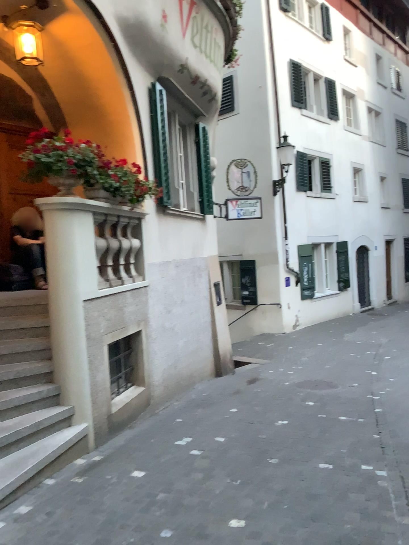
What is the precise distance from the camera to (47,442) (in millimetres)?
3594

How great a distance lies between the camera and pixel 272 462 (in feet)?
12.3

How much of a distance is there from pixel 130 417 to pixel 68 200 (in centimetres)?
236

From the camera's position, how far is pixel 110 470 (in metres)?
3.55

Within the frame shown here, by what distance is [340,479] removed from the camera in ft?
11.3

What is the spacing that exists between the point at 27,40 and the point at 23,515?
12.7 feet

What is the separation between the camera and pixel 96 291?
432 cm

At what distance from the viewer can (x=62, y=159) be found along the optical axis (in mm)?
3914

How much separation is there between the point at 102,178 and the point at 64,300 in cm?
122

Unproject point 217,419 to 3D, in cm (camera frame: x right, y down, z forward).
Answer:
(15, 166, 493)

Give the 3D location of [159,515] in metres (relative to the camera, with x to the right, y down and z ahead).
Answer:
(-0.28, 1.57, 2.88)

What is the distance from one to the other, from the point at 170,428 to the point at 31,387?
58.6 inches

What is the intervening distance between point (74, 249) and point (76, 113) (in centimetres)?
125

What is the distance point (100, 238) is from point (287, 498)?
299cm

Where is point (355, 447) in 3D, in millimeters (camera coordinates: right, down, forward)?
(1374, 1631, 4109)

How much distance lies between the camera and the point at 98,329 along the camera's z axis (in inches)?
171

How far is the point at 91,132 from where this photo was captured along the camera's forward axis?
4.11 metres

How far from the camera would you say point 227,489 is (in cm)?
325
